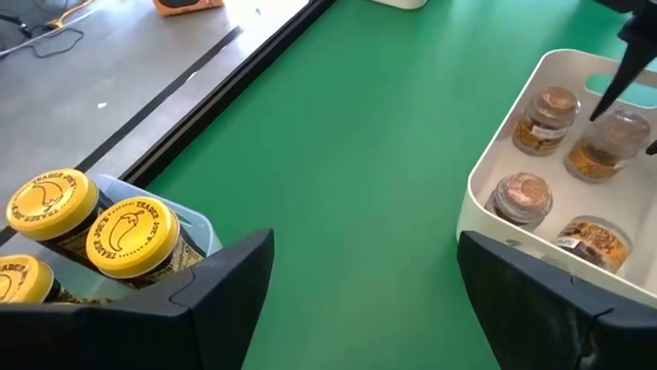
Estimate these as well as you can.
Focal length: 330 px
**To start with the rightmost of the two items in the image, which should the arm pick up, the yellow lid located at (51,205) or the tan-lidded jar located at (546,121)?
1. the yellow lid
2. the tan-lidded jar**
2. the tan-lidded jar

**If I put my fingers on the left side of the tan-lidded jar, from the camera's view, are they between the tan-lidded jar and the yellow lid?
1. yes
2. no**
1. yes

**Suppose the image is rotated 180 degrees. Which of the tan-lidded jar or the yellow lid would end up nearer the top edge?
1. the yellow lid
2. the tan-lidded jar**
1. the yellow lid

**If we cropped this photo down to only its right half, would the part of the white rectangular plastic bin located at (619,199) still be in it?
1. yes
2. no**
1. yes

